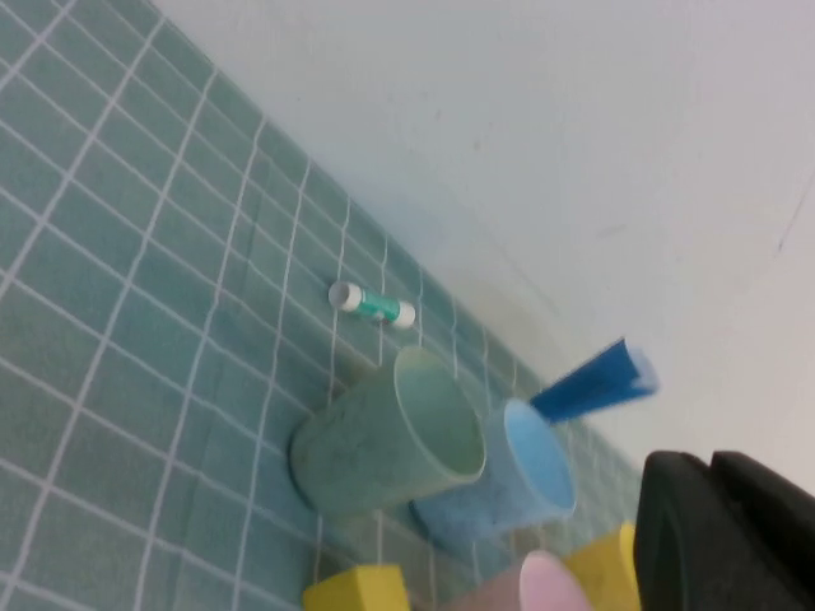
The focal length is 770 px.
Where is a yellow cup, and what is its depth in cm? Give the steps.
Location: (363, 588)
Opposite edges: (308, 588), (405, 588)
Span in pixels = 405 - 308 = 97 px
True span ≈ 4.6 cm
Distance = focal length × true span / span in pixels = 770 × 4.6 / 97 = 36.5 cm
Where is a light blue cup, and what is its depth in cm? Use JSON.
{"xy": [525, 489], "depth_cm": 43.8}
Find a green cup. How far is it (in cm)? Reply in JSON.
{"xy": [400, 439], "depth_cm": 36.8}
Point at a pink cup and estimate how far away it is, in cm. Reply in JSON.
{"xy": [539, 584], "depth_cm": 40.0}
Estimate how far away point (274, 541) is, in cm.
37.5
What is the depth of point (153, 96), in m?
0.486
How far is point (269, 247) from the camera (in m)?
0.508
